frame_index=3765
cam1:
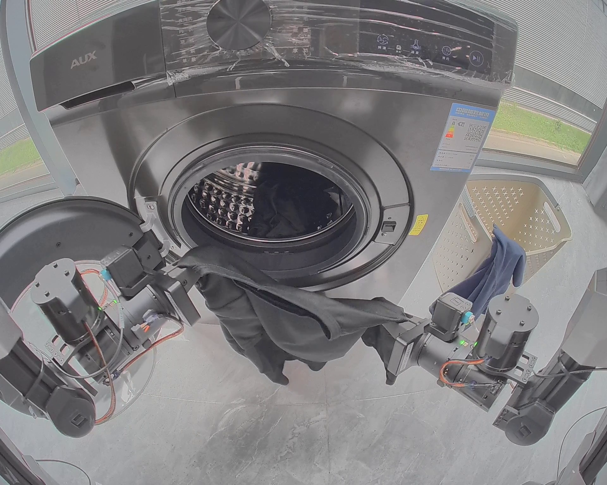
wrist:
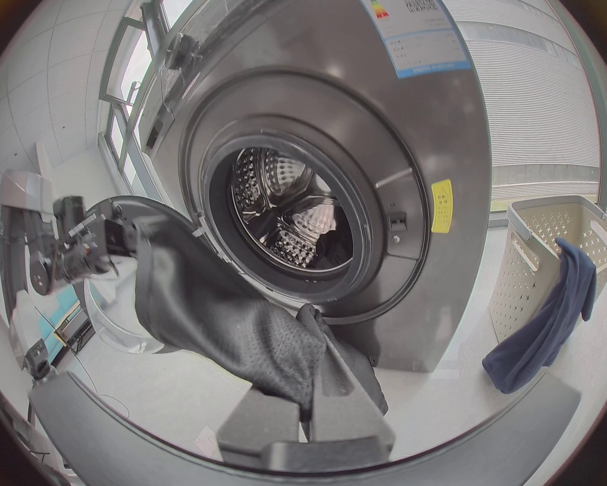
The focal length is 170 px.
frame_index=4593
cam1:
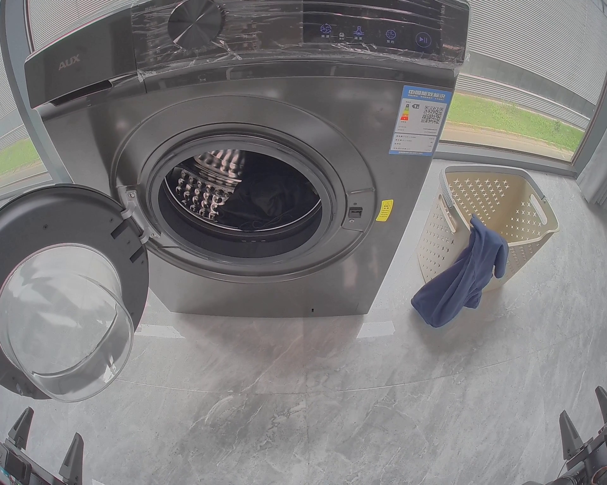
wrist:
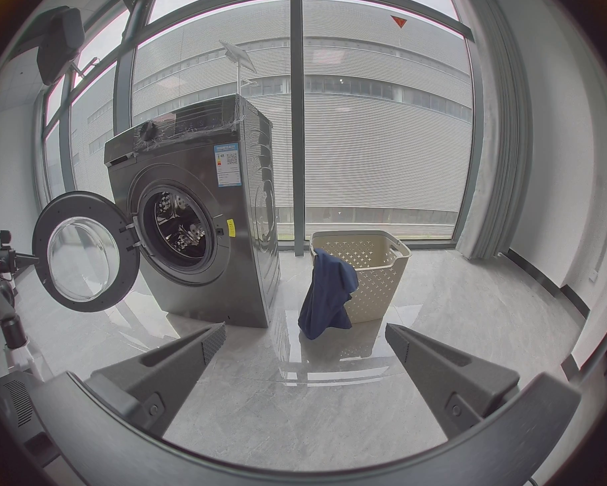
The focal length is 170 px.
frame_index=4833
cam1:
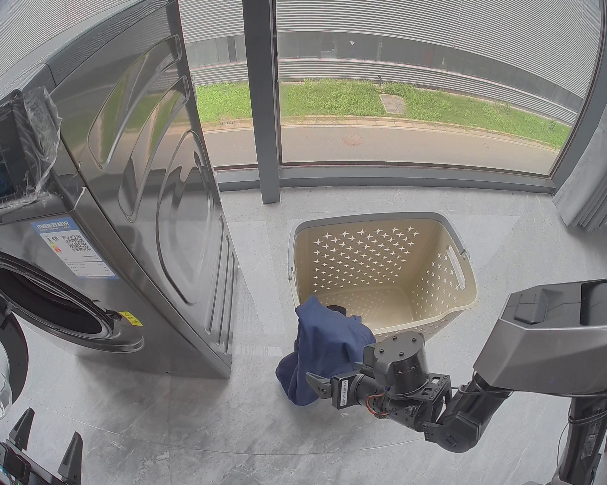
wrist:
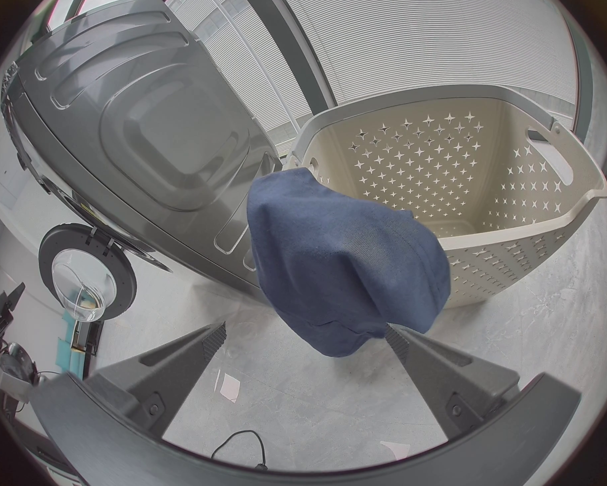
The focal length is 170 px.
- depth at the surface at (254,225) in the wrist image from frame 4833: 4 inches
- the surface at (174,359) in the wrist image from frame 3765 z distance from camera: 25 inches
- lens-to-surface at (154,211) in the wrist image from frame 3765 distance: 12 inches
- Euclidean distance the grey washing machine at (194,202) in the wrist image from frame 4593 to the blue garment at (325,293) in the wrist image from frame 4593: 19 inches
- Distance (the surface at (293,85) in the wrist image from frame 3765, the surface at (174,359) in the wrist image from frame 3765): 44 inches
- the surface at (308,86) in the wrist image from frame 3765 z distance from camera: 5 inches
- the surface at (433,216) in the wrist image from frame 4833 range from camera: 16 inches
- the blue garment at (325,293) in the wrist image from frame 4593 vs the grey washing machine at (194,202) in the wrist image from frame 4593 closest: The grey washing machine
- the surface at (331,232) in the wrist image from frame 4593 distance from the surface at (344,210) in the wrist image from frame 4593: 22 inches
